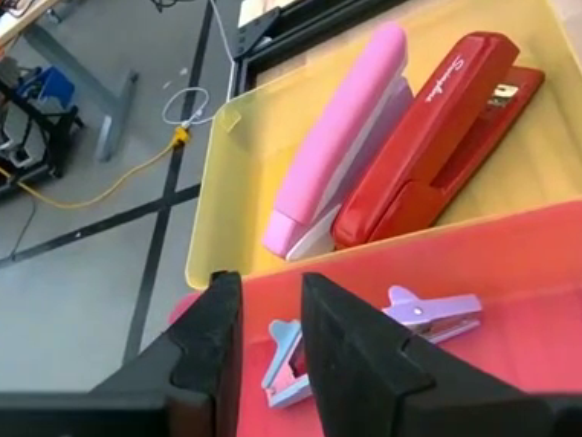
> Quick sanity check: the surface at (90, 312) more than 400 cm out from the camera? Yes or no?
No
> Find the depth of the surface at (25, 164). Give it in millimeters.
Looks like 2621 mm.
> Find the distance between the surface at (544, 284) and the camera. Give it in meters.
0.281 m, roughly.
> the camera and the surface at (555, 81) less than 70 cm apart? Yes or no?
Yes
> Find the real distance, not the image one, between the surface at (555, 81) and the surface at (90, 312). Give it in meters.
Approximately 1.886 m.
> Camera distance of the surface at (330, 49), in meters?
It's 0.509 m away.
